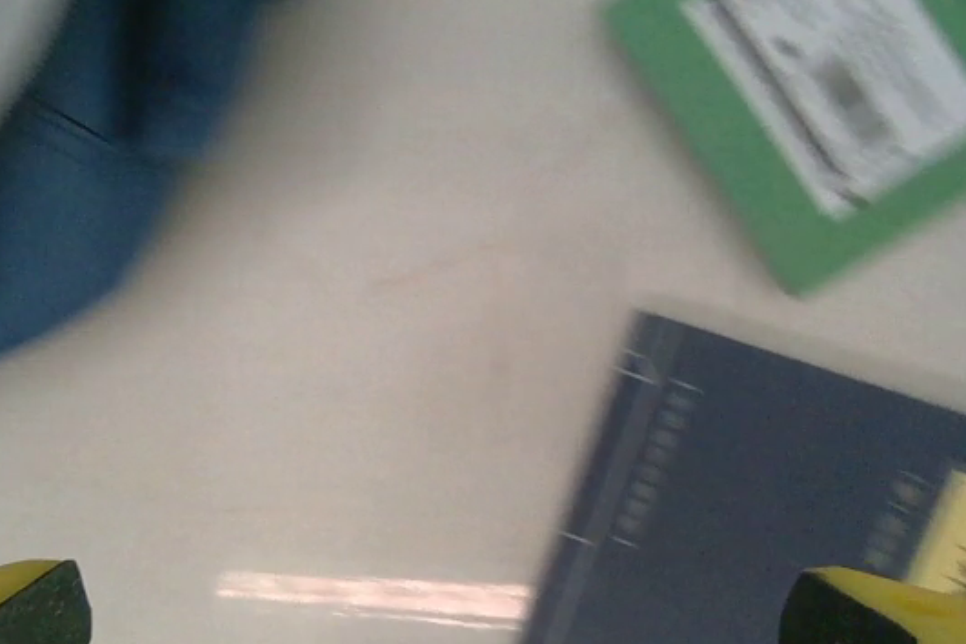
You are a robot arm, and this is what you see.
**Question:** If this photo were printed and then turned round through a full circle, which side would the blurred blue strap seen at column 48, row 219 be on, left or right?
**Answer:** left

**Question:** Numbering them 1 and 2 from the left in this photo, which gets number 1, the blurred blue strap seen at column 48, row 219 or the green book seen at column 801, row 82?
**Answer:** the blurred blue strap

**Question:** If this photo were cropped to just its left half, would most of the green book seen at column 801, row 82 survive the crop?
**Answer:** no

